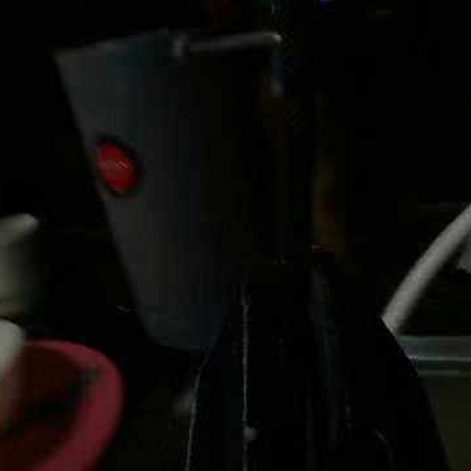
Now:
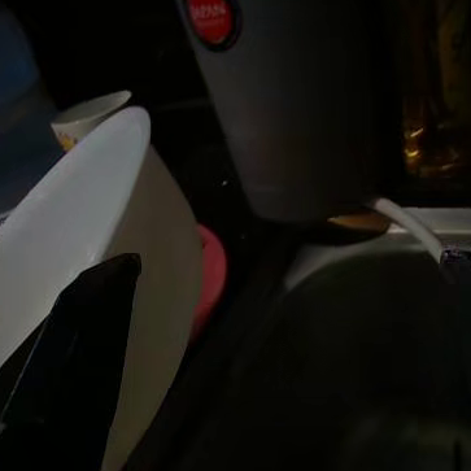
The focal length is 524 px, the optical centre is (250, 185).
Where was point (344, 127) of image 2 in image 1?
[231, 265]
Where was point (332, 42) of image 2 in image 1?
[221, 194]
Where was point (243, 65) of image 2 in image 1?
[143, 211]
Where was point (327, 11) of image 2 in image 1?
[217, 169]
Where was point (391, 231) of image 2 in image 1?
hidden
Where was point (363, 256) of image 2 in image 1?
hidden
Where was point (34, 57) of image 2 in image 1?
out of view
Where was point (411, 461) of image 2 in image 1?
out of view
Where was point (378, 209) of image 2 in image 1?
hidden
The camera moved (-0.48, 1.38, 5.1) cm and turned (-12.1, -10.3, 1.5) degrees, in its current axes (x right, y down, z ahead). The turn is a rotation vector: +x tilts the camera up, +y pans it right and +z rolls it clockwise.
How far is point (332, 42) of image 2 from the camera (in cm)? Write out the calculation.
Match in image 1: (221, 194)
Lens distortion: small
Corrected for the turn = (221, 194) rotated by (12.1, 10.3, -1.5) degrees = (315, 81)
Shift in y = 81 − 42 = 39 px
Pixels from centre = 81 − 185 = -104 px
Depth = (focal length × move down − pixels from centre × move ahead) ÷ shift = (524 × 1.38 − (-104) × 5.1) ÷ 39 = (723.12 − (-530.4)) ÷ 39 = 1253.52 ÷ 39 = 32.1 cm
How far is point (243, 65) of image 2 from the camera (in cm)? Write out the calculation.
Match in image 1: (143, 211)
Lens distortion: small
Corrected for the turn = (143, 211) rotated by (12.1, 10.3, -1.5) degrees = (238, 101)
Shift in y = 101 − 65 = 36 px
Pixels from centre = 101 − 185 = -84 px
Depth = (focal length × move down − pixels from centre × move ahead) ÷ shift = (524 × 1.38 − (-84) × 5.1) ÷ 36 = (723.12 − (-428.4)) ÷ 36 = 1151.52 ÷ 36 = 32.0 cm
